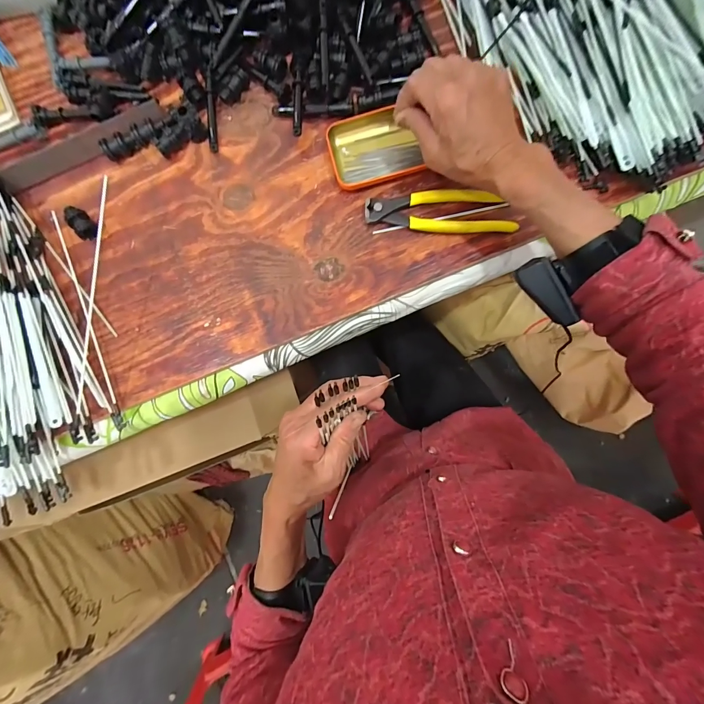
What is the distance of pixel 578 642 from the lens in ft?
0.529

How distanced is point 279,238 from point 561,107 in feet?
1.098

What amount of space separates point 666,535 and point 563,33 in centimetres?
46.9

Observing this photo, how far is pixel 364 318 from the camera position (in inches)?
16.04

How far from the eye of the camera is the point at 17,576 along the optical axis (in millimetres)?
563

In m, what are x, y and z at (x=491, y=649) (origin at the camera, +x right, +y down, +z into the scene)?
(0.066, 0.141, 0.165)

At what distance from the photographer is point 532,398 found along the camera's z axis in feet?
3.689

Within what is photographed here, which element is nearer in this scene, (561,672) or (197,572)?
(561,672)

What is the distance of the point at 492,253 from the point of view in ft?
1.291

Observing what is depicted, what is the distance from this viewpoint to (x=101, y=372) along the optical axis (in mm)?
393

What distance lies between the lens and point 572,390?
909 millimetres

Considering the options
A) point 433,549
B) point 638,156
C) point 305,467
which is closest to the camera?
point 433,549

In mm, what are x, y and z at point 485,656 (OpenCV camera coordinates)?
(62, 142, 163)

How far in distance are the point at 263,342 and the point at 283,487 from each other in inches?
6.31

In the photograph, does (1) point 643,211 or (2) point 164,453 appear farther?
(2) point 164,453

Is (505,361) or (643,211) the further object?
(505,361)

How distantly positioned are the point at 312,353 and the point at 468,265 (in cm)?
20.7

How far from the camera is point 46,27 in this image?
0.433 metres

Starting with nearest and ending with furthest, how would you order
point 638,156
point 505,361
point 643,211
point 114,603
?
point 638,156 < point 643,211 < point 114,603 < point 505,361

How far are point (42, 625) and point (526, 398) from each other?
1246mm

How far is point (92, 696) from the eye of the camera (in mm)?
1170

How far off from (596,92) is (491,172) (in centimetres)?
17.7

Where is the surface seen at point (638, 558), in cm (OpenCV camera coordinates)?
(15.6, 11.2, 18.9)
